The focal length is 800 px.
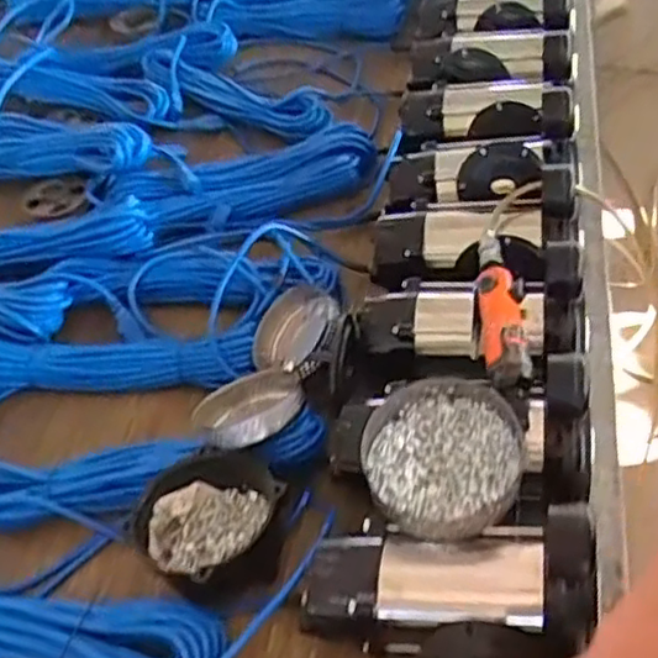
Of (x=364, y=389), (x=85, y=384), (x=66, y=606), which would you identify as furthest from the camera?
(x=85, y=384)

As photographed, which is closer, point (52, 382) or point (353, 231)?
point (52, 382)

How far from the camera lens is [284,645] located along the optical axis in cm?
69.7

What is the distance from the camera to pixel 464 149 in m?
1.004

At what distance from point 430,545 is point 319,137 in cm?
67.4

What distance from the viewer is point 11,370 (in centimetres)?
96.9

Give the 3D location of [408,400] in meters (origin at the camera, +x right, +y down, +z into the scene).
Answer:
(0.074, 0.066, 0.726)

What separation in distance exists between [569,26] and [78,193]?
2.510ft

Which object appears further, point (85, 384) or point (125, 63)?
point (125, 63)

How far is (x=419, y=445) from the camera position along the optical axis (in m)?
0.695

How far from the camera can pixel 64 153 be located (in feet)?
3.949

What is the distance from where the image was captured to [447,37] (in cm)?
124.7

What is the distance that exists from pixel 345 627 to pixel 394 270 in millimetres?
423

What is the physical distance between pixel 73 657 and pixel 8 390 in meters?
0.361

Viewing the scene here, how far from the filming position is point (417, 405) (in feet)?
2.369

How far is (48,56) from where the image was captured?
4.548ft

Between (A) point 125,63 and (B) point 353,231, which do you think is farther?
(A) point 125,63

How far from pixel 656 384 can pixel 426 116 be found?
109.8cm

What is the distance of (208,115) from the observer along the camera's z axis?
1.327m

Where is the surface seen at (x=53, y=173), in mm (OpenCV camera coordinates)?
(-372, -213, 1225)

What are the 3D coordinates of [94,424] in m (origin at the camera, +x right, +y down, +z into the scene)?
(-0.255, 0.109, 0.952)

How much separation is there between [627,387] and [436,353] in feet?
4.167

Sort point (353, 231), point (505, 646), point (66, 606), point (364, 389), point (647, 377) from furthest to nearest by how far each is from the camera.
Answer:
1. point (647, 377)
2. point (353, 231)
3. point (364, 389)
4. point (66, 606)
5. point (505, 646)
